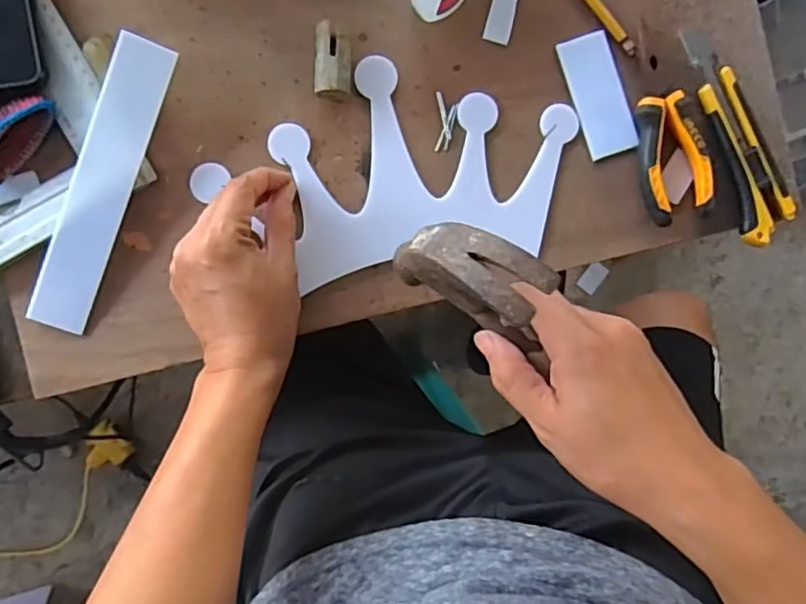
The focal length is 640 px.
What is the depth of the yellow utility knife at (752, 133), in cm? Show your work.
Opposite edges: (720, 64), (791, 219)
Actual size parallel to the image plane: about 13.0 cm
Size in pixels = sqrt((791 - 720)^2 + (219 - 64)^2) = 170 px
Depth = focal length * actual size / size in pixels = 640 * 13.0 / 170 = 48.9 cm
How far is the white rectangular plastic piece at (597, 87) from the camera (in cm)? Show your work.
Opposite edges: (578, 37), (617, 155)
Actual size parallel to the image plane: about 9.6 cm
Size in pixels = sqrt((617 - 578)^2 + (155 - 37)^2) = 124 px
Depth = focal length * actual size / size in pixels = 640 * 9.6 / 124 = 49.5 cm
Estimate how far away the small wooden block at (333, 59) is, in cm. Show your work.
Opposite edges: (330, 20), (330, 98)
Actual size parallel to the image plane: about 5.6 cm
Size in pixels = 98 - 20 = 78 px
Depth = focal length * actual size / size in pixels = 640 * 5.6 / 78 = 45.9 cm
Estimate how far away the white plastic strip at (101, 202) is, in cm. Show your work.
Opposite edges: (150, 40), (51, 328)
Actual size parallel to the image plane: about 21.4 cm
Size in pixels = sqrt((150 - 51)^2 + (328 - 40)^2) = 305 px
Depth = focal length * actual size / size in pixels = 640 * 21.4 / 305 = 44.9 cm
